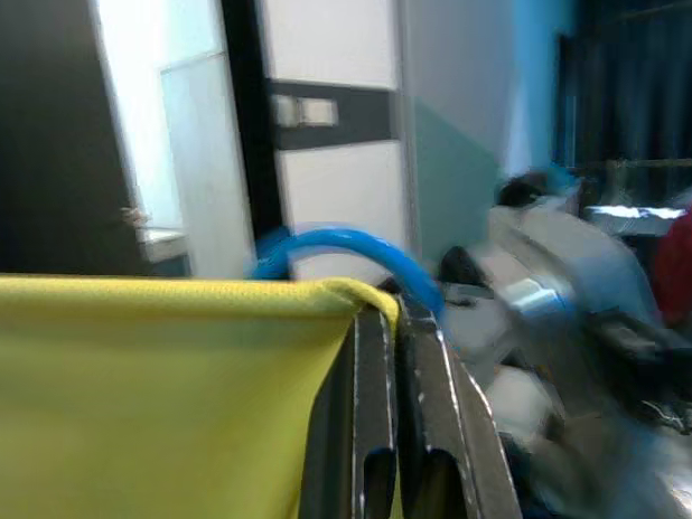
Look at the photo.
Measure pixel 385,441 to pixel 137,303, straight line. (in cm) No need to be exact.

7

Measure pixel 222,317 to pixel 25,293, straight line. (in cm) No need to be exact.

5

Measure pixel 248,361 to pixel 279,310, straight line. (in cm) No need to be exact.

2

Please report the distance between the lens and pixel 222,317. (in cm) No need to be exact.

11

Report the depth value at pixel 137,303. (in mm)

108

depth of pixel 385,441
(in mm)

66

